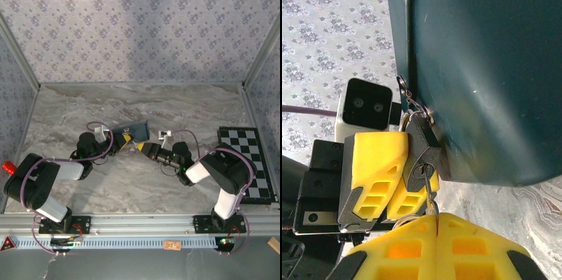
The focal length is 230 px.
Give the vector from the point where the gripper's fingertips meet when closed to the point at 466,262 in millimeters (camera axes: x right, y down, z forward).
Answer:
(5, -4, -35)

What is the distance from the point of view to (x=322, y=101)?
0.65 m

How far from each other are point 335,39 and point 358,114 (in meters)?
0.56

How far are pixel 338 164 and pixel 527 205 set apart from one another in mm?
177

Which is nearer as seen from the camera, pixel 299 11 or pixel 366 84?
pixel 366 84

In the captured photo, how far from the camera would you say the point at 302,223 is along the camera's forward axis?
0.16 metres

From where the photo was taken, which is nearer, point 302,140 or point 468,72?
point 468,72

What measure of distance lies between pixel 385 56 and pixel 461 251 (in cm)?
68.6

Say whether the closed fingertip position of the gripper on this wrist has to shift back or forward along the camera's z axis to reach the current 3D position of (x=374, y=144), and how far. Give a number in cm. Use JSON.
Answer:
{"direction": "forward", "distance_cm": 3.6}

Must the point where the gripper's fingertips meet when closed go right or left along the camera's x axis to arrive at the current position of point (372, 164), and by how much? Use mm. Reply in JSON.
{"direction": "left", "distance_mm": 33}

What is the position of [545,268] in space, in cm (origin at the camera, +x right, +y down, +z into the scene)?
(9.9, 10.2, 17.4)

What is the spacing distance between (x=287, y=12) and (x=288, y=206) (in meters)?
0.64

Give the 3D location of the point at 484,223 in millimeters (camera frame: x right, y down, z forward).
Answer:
(78, 103, 277)

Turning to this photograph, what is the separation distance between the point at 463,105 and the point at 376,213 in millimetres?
110

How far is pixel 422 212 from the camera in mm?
163

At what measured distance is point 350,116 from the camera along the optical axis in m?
0.20

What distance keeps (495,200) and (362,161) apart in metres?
0.20

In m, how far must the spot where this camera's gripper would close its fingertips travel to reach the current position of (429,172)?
0.03

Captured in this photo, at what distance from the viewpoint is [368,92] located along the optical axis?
0.20 meters

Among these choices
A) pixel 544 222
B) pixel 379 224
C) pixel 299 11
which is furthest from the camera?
pixel 299 11

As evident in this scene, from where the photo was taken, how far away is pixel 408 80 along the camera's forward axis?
121mm

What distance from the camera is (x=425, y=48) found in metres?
0.08

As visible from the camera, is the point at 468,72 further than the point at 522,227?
No

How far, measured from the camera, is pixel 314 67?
65.0cm

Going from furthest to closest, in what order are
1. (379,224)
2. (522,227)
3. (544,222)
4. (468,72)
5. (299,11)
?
1. (299,11)
2. (522,227)
3. (544,222)
4. (379,224)
5. (468,72)

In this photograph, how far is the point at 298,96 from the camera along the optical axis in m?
0.64

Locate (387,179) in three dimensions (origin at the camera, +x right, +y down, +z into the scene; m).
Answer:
(-0.019, 0.022, 0.128)
